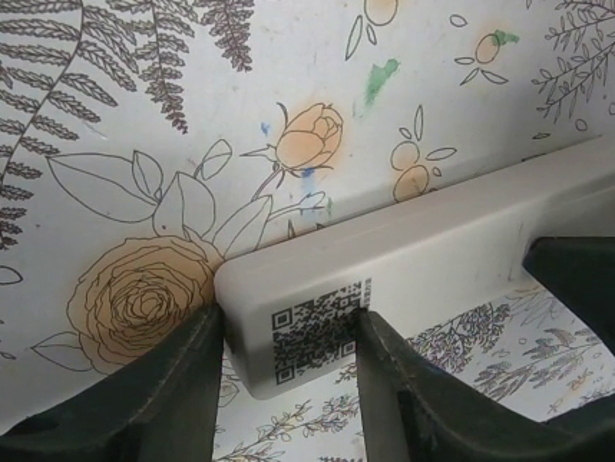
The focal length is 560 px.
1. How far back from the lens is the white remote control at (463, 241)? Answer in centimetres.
15.5
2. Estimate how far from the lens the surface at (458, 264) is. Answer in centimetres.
15.8
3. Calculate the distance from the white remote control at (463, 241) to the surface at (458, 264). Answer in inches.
0.3
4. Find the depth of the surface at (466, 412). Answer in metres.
0.081
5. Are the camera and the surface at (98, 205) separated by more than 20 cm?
no
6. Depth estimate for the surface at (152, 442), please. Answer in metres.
0.071
